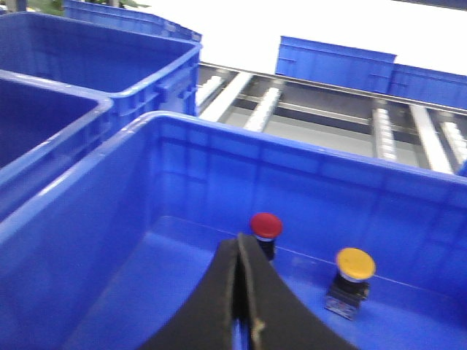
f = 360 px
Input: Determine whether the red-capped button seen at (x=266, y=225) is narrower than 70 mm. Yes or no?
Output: Yes
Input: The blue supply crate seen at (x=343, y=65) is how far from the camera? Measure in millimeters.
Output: 1368 mm
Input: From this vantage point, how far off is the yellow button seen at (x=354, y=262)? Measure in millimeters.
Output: 377 mm
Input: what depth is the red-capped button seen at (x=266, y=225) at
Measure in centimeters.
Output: 41.2 cm
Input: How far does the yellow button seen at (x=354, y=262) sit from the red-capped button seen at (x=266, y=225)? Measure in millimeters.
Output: 100 mm
